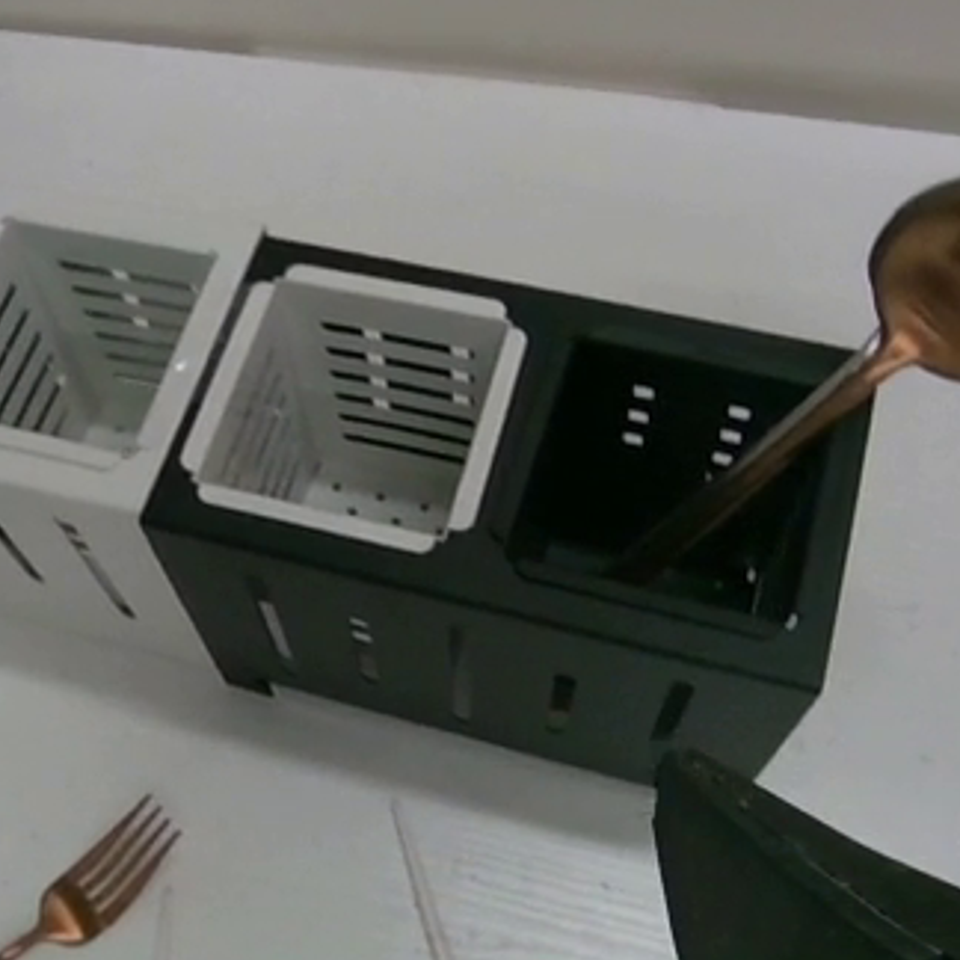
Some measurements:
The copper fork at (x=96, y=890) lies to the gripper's left.
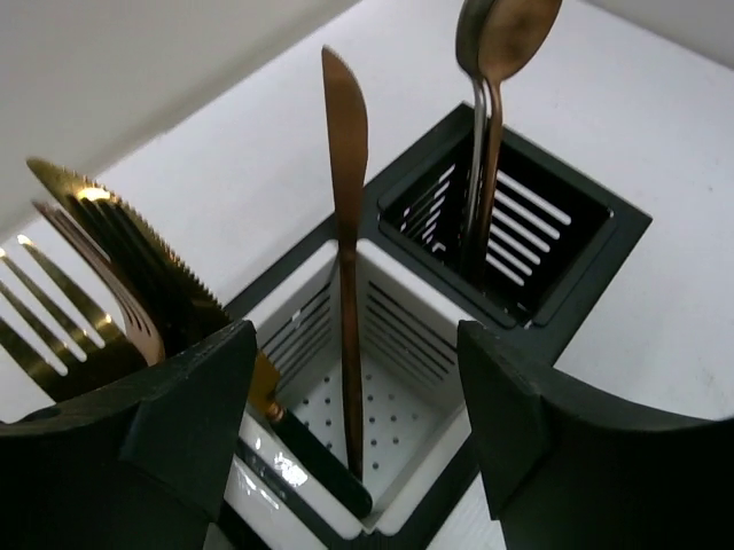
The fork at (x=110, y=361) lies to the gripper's left.
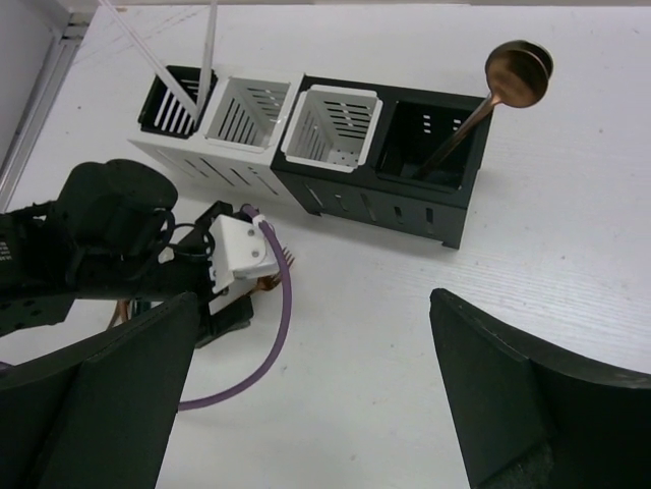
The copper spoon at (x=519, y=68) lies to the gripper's right.
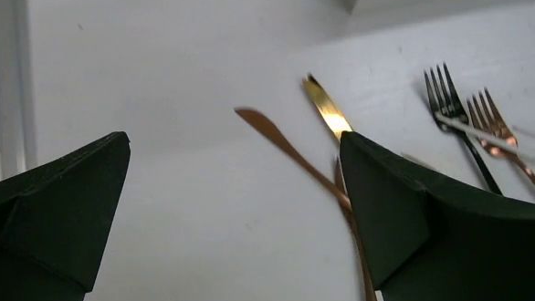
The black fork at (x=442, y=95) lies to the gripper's right.
